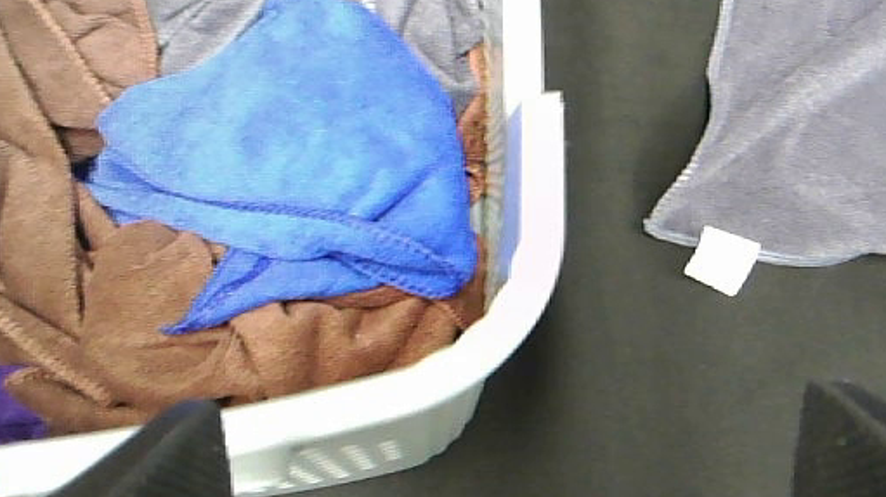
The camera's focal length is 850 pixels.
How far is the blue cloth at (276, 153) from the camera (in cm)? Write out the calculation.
True size ≈ 15.4 cm
Opposite edges: (88, 178), (456, 130)
Size in pixels = √((456 − 88)² + (178 − 130)²) = 371 px
Distance from the camera = focal length × true size ÷ size in pixels = 850 × 15.4 ÷ 371 = 35.3 cm
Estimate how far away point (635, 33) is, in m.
0.443
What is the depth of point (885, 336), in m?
0.391
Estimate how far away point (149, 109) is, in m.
0.354
